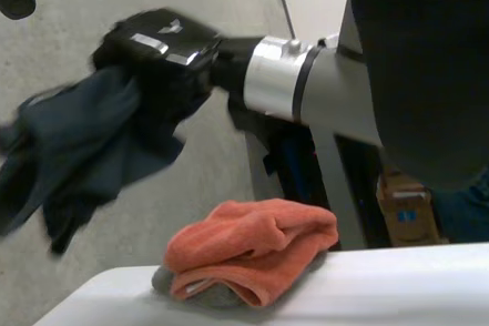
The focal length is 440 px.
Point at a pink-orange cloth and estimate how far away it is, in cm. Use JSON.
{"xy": [253, 246], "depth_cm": 56.9}
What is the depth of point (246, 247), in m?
0.572
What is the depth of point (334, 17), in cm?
251.2
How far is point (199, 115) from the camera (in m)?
1.454
